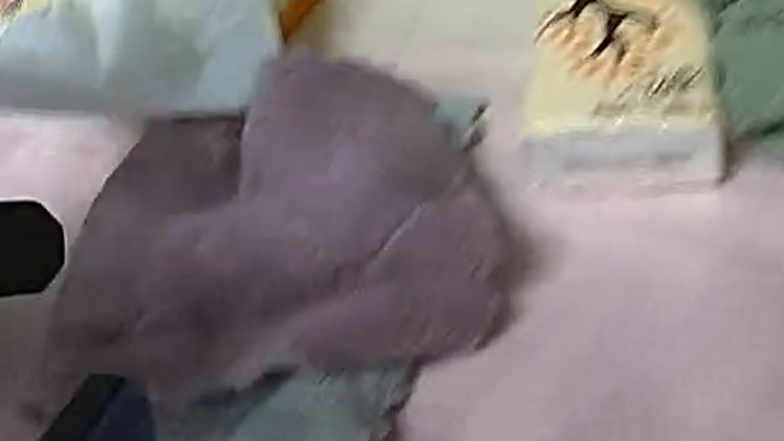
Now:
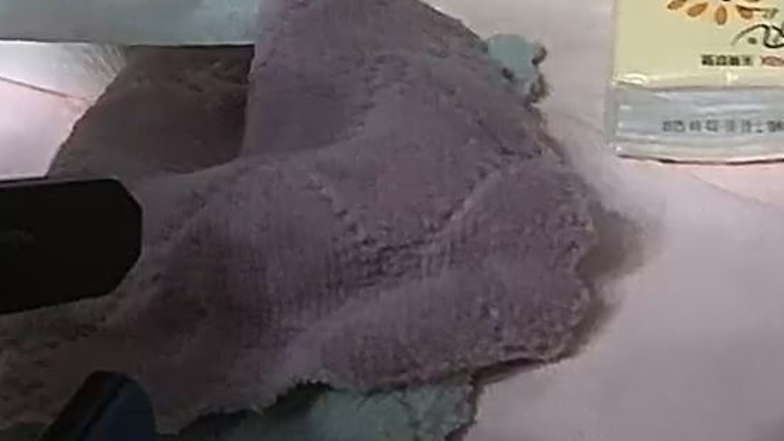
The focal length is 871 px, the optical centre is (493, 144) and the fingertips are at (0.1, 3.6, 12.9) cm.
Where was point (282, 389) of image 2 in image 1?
[258, 376]
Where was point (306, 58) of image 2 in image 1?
[284, 122]
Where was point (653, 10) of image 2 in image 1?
[558, 71]
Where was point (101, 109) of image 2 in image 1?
[127, 166]
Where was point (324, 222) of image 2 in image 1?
[293, 249]
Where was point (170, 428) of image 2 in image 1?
[173, 411]
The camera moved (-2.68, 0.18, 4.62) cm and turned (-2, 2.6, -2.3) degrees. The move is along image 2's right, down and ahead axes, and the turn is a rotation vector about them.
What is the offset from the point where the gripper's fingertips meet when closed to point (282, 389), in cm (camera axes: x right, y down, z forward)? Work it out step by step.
In image 1: (258, 376)
Lens distortion: too large to triangulate
Depth ~ 13.8 cm
Right of the camera ~ -3.5 cm
Down from the camera ~ 4.1 cm
From the fingertips = (right, down, depth) - fingertips = (-3.5, 4.1, 13.8) - (0.1, 3.6, 12.9) = (-3.6, 0.5, 0.9) cm
Between the fingers? maybe
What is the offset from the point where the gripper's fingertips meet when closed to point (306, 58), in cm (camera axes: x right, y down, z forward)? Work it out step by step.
In image 1: (284, 122)
Lens distortion: small
Without the rotation = (284, 122) rotated by (2, -2.6, 2.3) degrees = (243, 82)
Parallax in x = 243 - 306 = -63 px
Pixels from centre = 243 - 493 = -250 px
Depth = (focal length * move right - pixels from centre * move ahead) / parallax = (871 * (-2.68) - (-250) * 4.62) / (-63) = (-2334.28 - (-1155)) / (-63) = -1179.28 / (-63) = 18.7 cm
Right of the camera = (x - centre x) * depth / focal length = (306 - 493) * 18.7 / 871 = -4.0 cm
Down from the camera = (y - centre y) * depth / focal length = (58 - 144) * 18.7 / 871 = -1.8 cm
From the fingertips = (right, down, depth) - fingertips = (-4.0, -1.8, 18.7) - (0.1, 3.6, 12.9) = (-4.1, -5.4, 5.8) cm
Between the fingers? no
